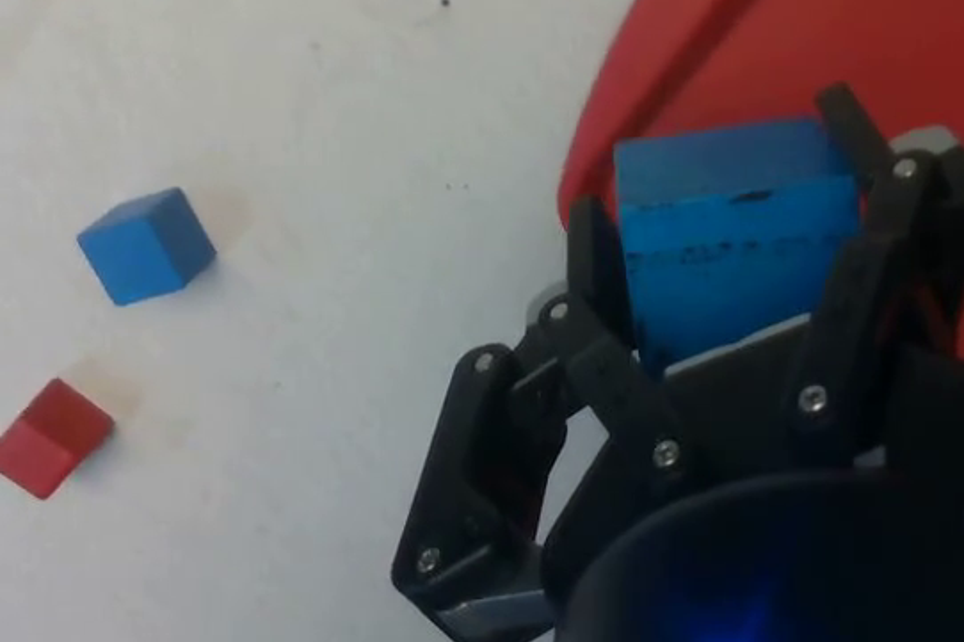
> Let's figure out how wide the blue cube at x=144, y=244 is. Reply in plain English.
The span of the blue cube at x=144, y=244 from edge to edge is 1.5 inches.
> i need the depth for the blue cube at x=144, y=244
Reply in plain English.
The camera is separated from the blue cube at x=144, y=244 by 14.6 inches.
